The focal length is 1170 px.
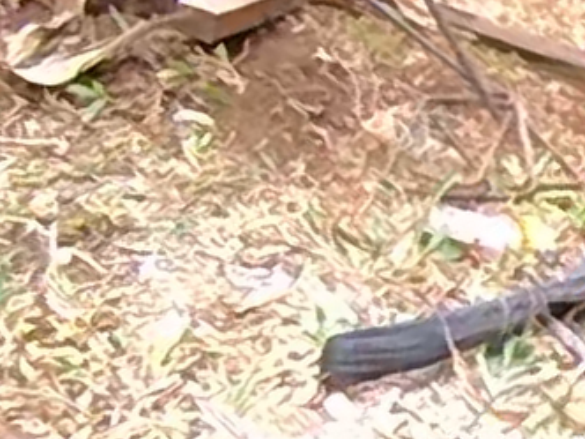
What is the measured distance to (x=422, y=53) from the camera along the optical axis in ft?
4.992

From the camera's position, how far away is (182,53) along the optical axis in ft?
4.390

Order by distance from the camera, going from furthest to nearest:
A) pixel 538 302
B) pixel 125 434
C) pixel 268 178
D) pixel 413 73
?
1. pixel 413 73
2. pixel 268 178
3. pixel 538 302
4. pixel 125 434

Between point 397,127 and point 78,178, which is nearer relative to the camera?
point 78,178

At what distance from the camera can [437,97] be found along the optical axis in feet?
4.652

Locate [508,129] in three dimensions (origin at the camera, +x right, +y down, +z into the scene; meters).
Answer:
(0.247, -0.103, 1.362)

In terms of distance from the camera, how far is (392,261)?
1080 millimetres

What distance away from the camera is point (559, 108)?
4.907 ft

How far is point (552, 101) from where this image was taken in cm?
150.7

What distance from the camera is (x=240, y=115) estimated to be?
1.291 meters

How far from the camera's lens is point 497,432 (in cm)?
87.2

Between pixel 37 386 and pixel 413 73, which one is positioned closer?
pixel 37 386

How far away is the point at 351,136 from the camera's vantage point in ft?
4.282

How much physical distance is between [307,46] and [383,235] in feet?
1.317

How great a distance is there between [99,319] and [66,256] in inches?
4.07

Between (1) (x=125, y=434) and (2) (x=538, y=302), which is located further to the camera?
(2) (x=538, y=302)

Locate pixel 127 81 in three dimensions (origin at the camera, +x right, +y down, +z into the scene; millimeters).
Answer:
(-183, -152, 1294)

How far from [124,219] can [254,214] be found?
0.419 feet

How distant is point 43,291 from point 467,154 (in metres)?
0.559

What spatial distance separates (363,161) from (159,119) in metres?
0.225

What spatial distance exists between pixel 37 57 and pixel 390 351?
56.7 cm

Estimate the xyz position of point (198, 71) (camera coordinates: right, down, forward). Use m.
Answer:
(-0.107, -0.167, 1.323)

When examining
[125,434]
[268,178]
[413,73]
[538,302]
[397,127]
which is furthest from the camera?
[413,73]
